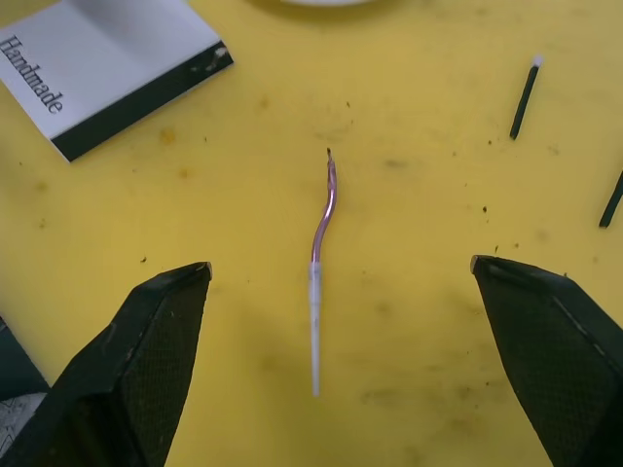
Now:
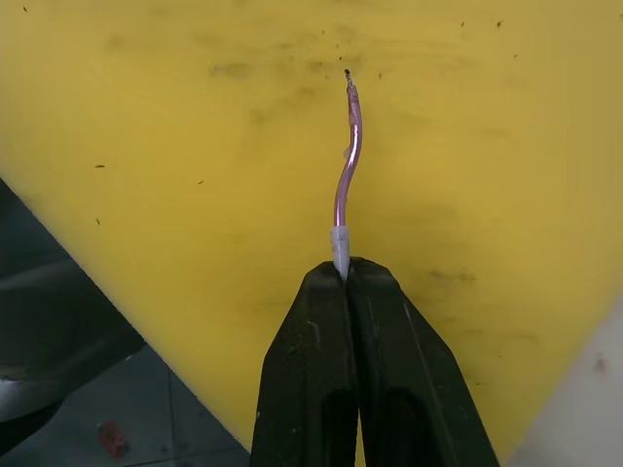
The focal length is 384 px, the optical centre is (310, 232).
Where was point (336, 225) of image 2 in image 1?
moved
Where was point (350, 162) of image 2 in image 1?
moved
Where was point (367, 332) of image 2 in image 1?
on the gripper
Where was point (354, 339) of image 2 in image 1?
on the gripper
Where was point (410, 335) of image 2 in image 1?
on the gripper
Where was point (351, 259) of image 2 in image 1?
on the gripper
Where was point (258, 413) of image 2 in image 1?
on the gripper
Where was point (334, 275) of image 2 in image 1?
on the gripper
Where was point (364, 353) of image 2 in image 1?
on the gripper
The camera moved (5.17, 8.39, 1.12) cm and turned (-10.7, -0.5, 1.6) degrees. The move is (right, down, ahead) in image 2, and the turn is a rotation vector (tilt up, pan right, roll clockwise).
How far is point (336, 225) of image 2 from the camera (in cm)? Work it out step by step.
Same point in image 1: it moved, so can't triangulate
Depth: about 9.7 cm
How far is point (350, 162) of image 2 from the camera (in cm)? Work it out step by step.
Same point in image 1: it moved, so can't triangulate
Depth: about 10.4 cm
